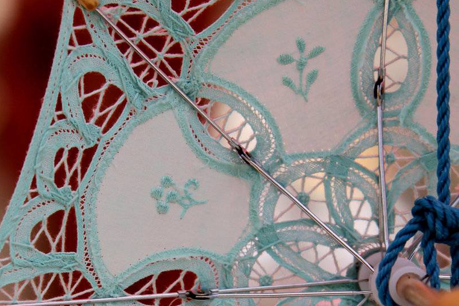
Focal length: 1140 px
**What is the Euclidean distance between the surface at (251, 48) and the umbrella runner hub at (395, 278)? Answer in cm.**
13.0cm

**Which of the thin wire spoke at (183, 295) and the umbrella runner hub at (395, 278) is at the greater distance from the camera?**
the thin wire spoke

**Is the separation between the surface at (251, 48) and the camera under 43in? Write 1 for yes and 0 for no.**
1

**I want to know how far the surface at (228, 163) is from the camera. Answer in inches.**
20.1in

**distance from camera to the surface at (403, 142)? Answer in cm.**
50.8cm

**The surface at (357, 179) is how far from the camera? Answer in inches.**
20.1in

